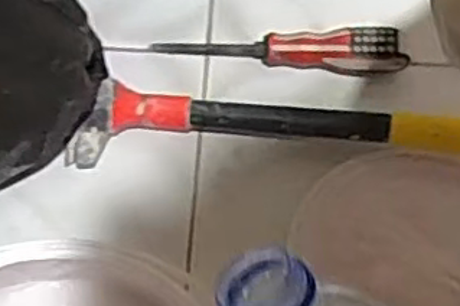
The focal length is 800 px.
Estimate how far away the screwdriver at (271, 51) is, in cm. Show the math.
Edges: (107, 51), (404, 51)
True size parallel to the image plane ≈ 23.3 cm
Apparent size = 404 - 107 = 297 px
Depth = focal length * true size / apparent size = 800 * 23.3 / 297 = 62.8 cm
